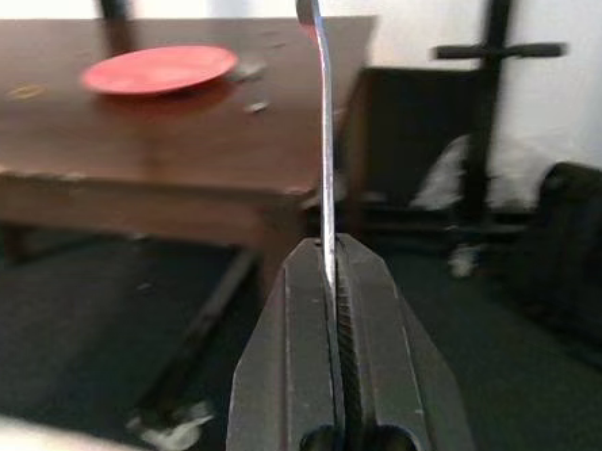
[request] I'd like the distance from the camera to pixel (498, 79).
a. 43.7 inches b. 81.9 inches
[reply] a
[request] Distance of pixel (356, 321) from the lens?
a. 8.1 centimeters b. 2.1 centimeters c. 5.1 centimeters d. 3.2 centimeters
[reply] a
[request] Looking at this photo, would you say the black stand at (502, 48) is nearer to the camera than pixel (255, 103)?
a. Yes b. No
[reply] b
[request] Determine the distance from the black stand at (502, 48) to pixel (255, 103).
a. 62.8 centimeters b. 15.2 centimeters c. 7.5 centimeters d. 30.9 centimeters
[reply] a
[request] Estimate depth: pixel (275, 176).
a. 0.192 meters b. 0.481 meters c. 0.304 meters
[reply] b
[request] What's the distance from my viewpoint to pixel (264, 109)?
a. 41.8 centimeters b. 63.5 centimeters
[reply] b
